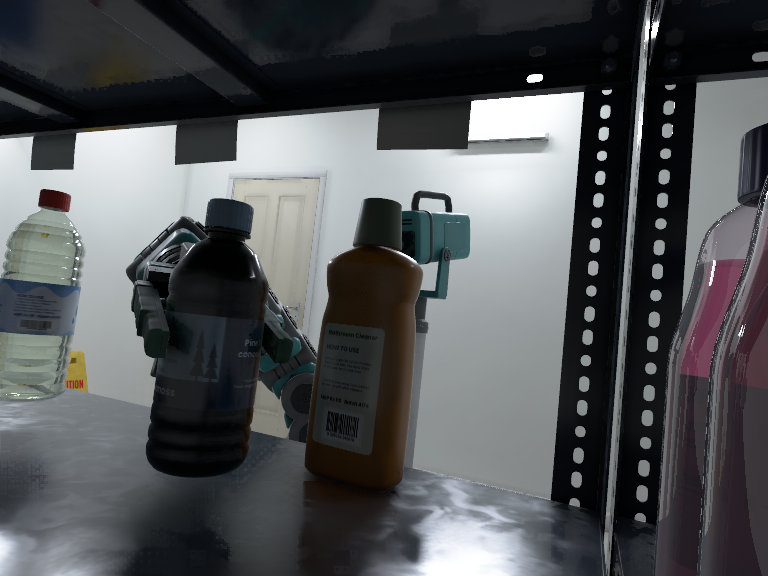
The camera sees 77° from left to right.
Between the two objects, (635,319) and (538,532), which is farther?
(635,319)

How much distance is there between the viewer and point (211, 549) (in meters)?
0.269

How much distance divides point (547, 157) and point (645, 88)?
274.9 centimetres

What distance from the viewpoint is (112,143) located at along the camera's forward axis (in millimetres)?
3417

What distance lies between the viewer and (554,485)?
0.412 metres

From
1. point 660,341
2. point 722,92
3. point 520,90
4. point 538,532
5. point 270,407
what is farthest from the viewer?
point 270,407

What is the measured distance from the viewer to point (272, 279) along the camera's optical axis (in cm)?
363.6

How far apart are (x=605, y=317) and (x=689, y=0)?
244 millimetres

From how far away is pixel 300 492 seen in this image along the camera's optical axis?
0.367 m

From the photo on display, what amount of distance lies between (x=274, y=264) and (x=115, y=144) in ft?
4.567

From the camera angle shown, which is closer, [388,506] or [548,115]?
[388,506]

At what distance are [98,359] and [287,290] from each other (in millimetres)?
1415

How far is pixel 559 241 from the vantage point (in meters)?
2.858

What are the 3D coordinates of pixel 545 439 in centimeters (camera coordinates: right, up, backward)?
(92.9, -87.2, -277.6)

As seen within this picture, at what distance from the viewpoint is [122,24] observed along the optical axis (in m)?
0.430

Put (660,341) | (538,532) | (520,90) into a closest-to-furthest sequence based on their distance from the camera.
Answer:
(538,532) → (660,341) → (520,90)

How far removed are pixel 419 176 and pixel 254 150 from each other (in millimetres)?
1425

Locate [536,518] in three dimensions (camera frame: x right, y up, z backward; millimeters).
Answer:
(116, -175, -366)

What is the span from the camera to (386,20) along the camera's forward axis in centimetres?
41.2

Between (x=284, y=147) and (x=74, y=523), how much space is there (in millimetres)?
3680

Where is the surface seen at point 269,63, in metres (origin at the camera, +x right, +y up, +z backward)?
(-0.120, 0.235, -0.505)

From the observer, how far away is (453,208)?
10.276ft
